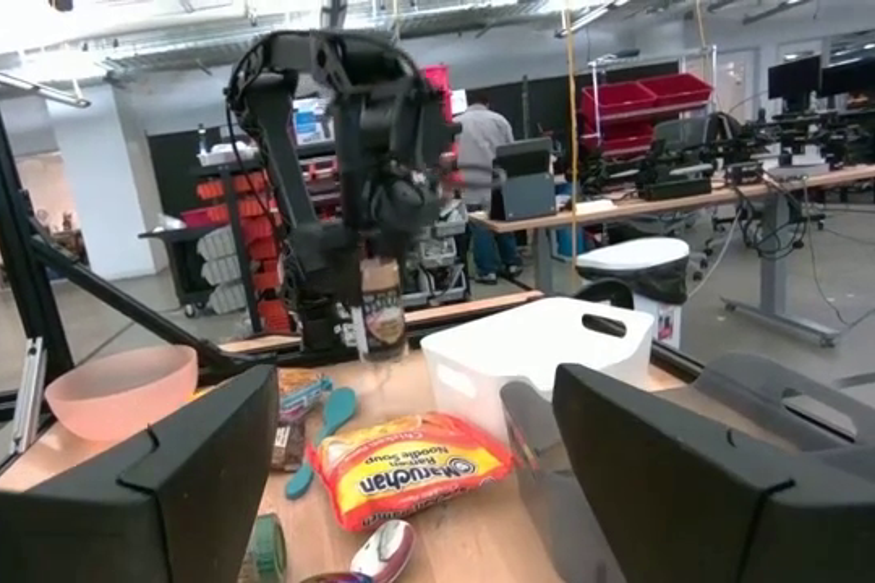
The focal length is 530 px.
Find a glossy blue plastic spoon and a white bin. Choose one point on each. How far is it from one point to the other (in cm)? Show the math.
Glossy blue plastic spoon: at (341, 402), depth ≈ 58.2 cm
White bin: at (511, 347), depth ≈ 57.3 cm
Offset across the image ≈ 19.6 cm
Depth offset = 58.2 - 57.3 = 0.9 cm
Distance = sqrt(offset across the image^2 + depth offset^2) = sqrt(19.6^2 + 0.9^2) = 19.6 cm
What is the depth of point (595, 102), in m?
4.519
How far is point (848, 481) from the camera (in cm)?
6.0
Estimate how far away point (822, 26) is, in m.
4.615
